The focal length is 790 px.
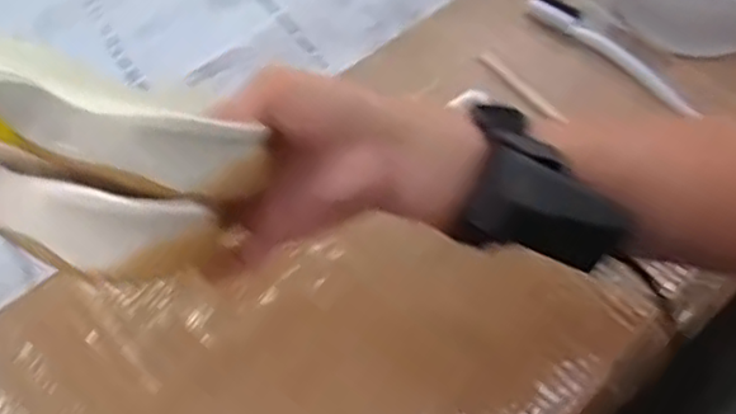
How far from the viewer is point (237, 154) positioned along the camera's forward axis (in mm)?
322

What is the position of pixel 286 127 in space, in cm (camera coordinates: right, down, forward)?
(-3.7, -3.6, 35.1)

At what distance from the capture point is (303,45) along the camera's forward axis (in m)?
0.617

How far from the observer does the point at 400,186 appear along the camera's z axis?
13.66 inches

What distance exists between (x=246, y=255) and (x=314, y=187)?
4.9 centimetres

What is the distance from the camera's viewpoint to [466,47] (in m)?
0.558

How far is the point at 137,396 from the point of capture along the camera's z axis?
1.441 ft

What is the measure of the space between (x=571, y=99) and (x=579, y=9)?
0.289 ft

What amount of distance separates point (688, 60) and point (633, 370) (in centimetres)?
24.1

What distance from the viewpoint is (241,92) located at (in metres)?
0.351

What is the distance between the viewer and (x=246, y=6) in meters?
0.646

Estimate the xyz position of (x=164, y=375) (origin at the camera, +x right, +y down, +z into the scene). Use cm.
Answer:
(-11.1, 8.9, 44.4)

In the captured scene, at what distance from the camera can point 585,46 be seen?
0.559 metres

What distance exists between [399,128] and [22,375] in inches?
9.96

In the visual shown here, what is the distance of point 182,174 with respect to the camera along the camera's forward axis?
317 millimetres

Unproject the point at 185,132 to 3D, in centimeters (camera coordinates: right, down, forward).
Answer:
(-7.3, -3.0, 31.5)
